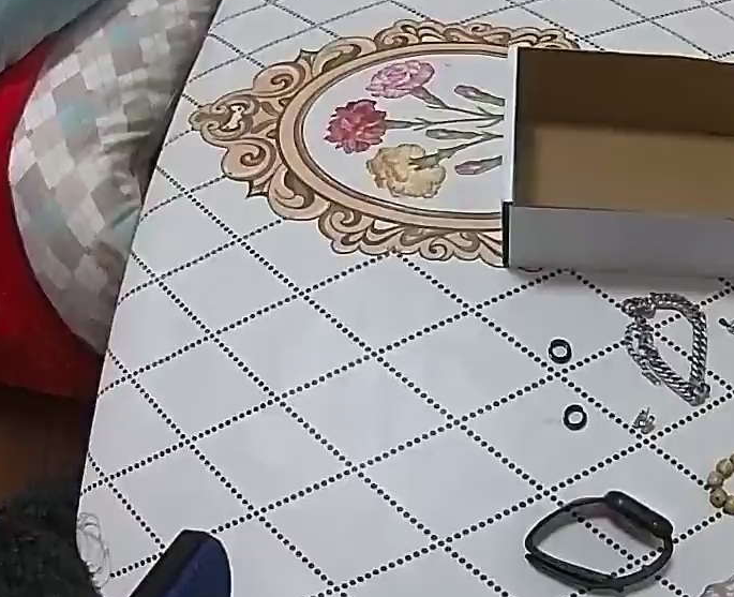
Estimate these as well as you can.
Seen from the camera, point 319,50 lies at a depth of 51 centimeters.
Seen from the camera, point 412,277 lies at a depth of 41 centimeters.
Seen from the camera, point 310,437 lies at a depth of 38 centimeters.
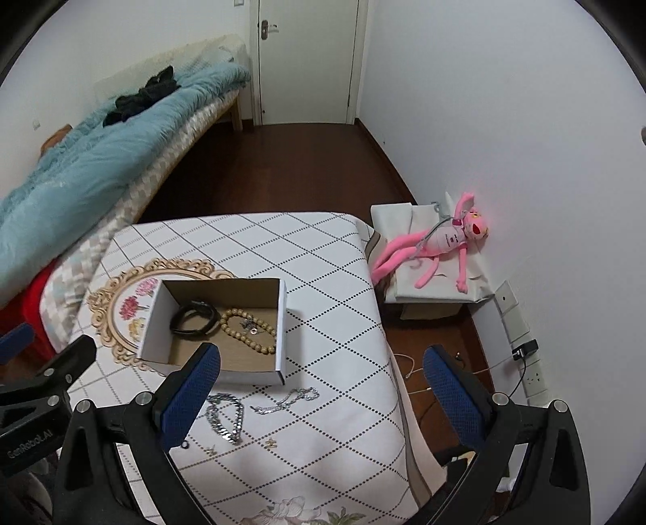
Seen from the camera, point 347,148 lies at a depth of 170 centimeters.
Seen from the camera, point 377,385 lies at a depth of 30 centimeters.
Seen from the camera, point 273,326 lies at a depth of 35 centimeters.
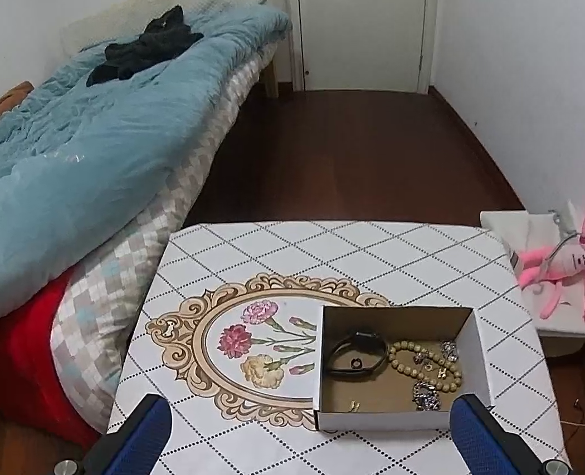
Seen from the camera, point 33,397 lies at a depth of 44 centimeters.
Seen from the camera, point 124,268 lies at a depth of 52 centimeters.
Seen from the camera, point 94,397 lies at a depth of 40 centimeters.
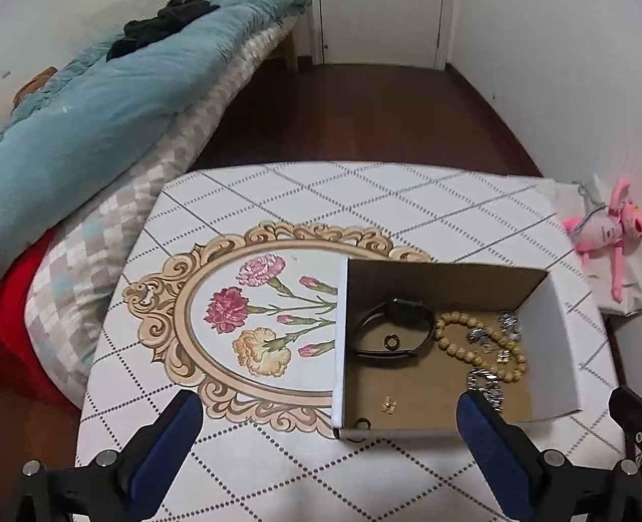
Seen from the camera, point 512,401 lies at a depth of 21 centimeters.
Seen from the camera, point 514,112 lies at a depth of 114 centimeters.
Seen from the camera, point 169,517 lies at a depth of 17 centimeters.
